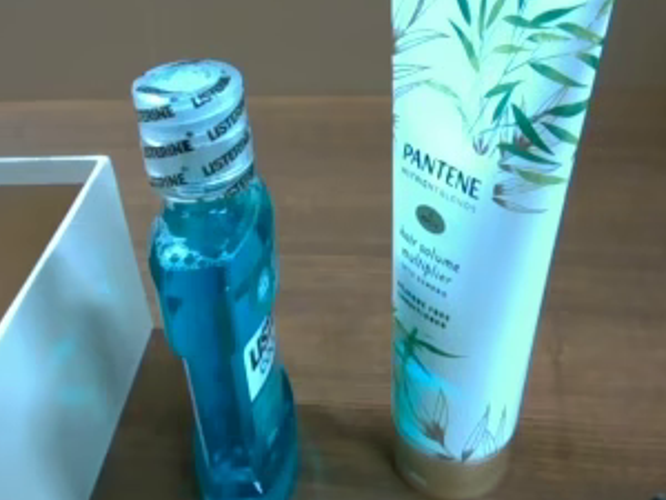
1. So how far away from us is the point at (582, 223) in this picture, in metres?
It's about 0.444 metres away.
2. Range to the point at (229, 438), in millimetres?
Estimated at 249 millimetres.
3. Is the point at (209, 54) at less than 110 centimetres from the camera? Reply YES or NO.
YES.
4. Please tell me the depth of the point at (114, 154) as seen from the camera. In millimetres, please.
Roughly 553 millimetres from the viewpoint.
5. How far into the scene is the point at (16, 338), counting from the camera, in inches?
The camera is 9.3 inches from the point at (16, 338).
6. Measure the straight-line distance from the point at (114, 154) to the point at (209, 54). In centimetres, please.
My estimate is 12.5 centimetres.
